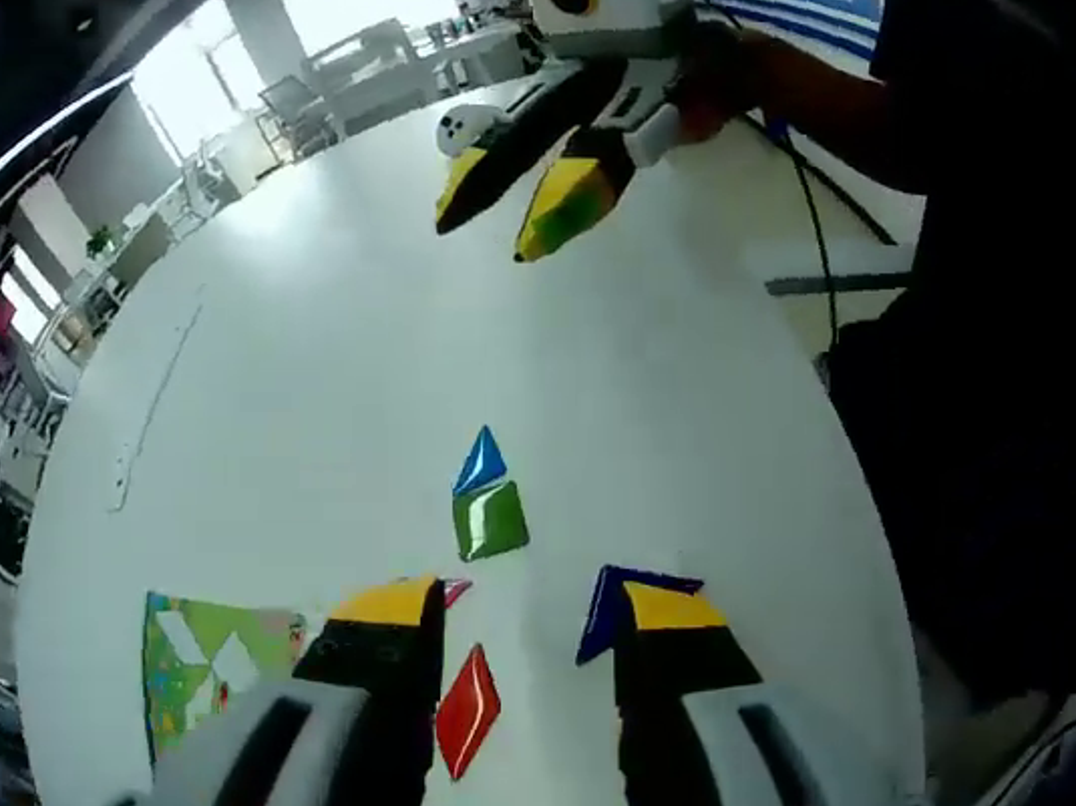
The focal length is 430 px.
more distant: the green square or the white table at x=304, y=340: the white table
distance camera to the pattern sheet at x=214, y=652: 6.1 inches
width across the green square: 1.3 inches
camera range to the red parallelogram: 5.6 inches
